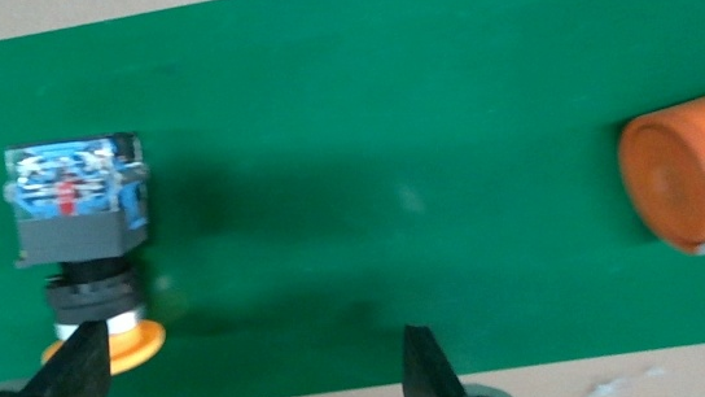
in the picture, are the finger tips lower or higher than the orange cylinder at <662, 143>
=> lower
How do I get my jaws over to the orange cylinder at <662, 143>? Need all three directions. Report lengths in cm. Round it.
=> 13 cm right, 6 cm up and 0 cm back
